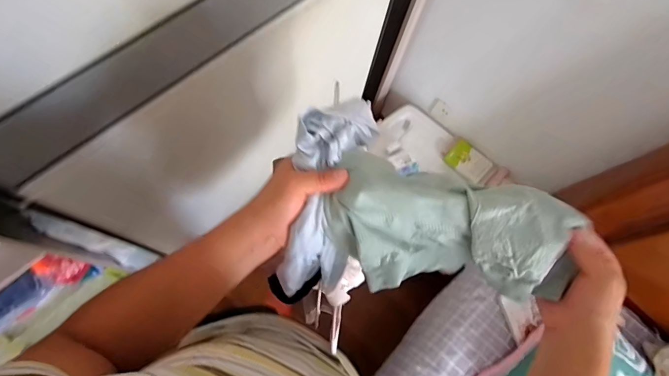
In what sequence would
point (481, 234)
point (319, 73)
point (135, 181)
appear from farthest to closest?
point (319, 73)
point (135, 181)
point (481, 234)

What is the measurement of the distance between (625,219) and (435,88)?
70.0 centimetres

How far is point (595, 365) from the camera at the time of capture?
33.6cm

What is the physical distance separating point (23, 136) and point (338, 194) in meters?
0.407

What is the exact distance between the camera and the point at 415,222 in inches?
14.50

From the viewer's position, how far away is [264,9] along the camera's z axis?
592 mm

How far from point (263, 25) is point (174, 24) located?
17.3 cm

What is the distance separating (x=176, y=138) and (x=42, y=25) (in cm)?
58.9

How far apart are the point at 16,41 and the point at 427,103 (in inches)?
47.23

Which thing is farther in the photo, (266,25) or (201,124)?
(201,124)

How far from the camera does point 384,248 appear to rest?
365 mm

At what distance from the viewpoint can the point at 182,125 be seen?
942 mm

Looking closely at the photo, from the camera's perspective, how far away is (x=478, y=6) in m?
1.054

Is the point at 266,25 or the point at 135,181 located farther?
the point at 135,181

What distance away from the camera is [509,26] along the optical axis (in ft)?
3.424

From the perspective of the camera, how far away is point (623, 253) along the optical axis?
1032mm

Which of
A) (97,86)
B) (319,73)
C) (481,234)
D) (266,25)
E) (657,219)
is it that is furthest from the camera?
(319,73)

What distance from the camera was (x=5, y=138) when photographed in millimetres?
434

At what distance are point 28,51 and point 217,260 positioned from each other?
300 millimetres

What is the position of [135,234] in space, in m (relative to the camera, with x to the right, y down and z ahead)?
(-0.535, 0.125, 0.976)

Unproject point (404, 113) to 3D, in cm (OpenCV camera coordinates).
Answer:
(27.2, -28.8, 140.3)

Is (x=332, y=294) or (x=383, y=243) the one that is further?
(x=332, y=294)

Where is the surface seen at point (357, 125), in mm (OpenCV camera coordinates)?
(24, -63, 368)
